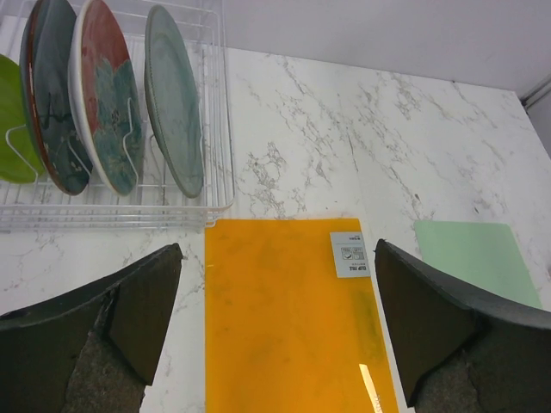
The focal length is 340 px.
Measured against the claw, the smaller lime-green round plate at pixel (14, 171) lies left.
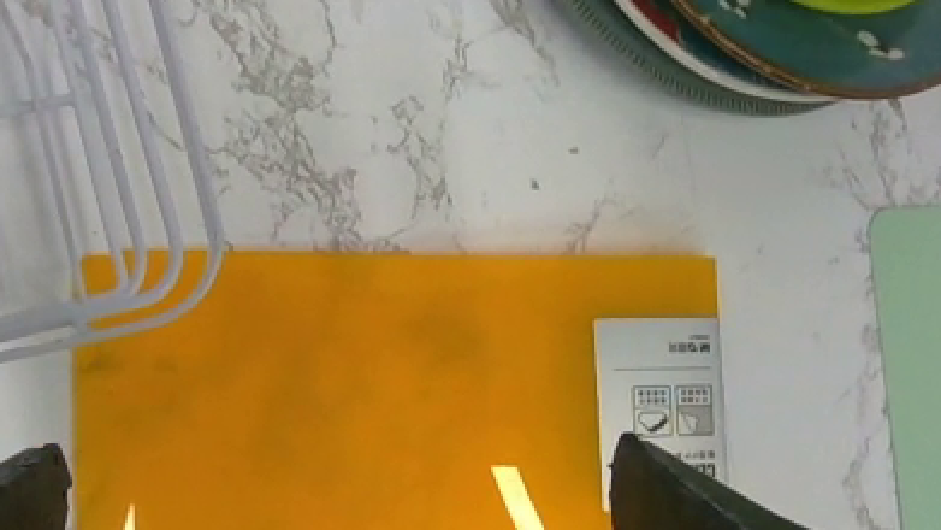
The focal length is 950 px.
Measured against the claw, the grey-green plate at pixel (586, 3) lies right.
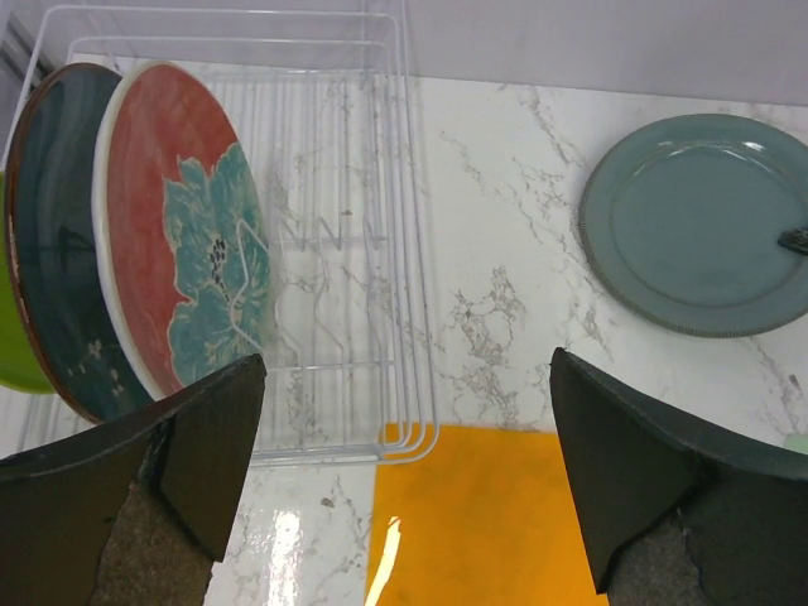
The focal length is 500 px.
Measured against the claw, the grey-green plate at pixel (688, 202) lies right.
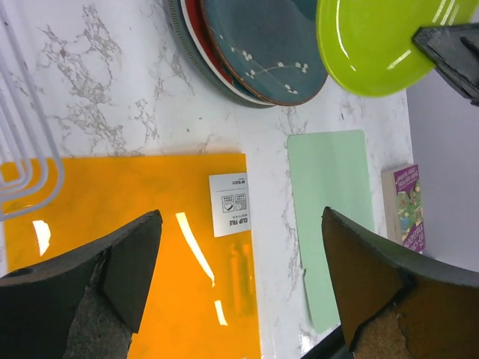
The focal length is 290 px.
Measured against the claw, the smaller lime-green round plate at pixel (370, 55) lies right.
